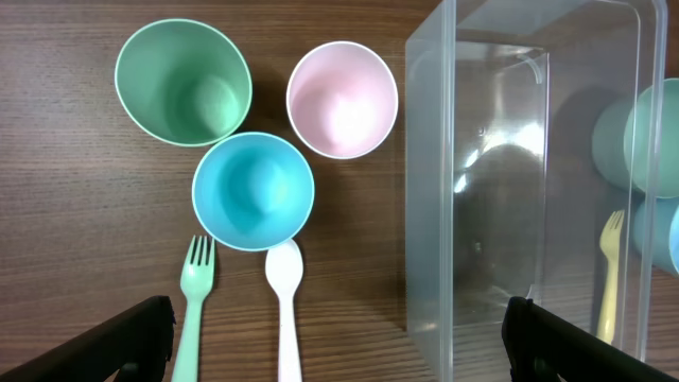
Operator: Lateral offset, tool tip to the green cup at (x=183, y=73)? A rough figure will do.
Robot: Left: 5 inches
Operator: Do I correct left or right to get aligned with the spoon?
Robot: Left
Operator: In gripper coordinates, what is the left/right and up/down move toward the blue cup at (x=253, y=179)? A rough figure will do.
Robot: Left: 3 inches, down: 2 inches
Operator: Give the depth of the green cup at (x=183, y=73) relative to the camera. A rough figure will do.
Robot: 10 inches
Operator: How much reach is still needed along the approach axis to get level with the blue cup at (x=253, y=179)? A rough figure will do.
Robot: 8 inches
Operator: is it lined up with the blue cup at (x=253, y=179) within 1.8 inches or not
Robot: No
